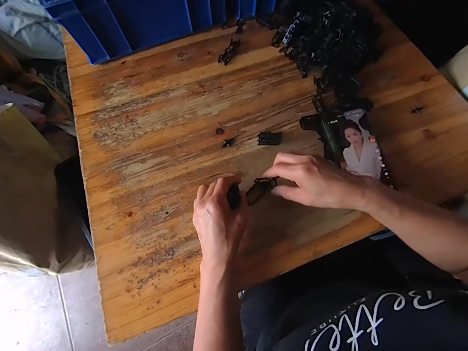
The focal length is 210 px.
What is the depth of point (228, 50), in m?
0.462
